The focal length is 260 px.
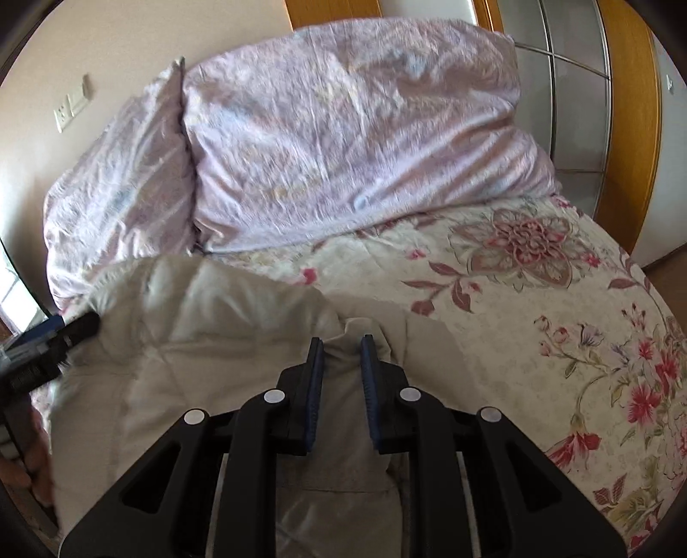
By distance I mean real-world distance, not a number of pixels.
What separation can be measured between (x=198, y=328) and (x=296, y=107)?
0.966 feet

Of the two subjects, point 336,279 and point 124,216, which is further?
point 124,216

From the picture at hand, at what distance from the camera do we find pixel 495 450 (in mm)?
50

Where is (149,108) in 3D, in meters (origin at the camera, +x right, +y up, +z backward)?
(-0.339, 0.300, -0.296)

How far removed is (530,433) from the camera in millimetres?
119

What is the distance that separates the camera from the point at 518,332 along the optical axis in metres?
0.18

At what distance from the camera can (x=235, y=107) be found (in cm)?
28.7

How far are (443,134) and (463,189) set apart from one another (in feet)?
0.25

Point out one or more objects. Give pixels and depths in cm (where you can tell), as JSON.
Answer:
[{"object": "glass-panelled door", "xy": [571, 107]}, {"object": "jacket", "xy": [206, 326], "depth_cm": 11.9}]

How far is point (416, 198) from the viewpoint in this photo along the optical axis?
1.024 ft

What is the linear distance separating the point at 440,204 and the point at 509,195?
120 millimetres

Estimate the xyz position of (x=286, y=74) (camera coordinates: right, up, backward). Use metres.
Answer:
(-0.076, 0.277, -0.273)

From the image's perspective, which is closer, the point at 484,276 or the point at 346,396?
the point at 346,396

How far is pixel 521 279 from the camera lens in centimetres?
21.8

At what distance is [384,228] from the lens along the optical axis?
32.4 cm

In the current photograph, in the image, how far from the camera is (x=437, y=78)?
27.3 centimetres

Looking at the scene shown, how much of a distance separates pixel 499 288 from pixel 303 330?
193 mm

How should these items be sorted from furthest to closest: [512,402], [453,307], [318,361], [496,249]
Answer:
[496,249] → [453,307] → [512,402] → [318,361]
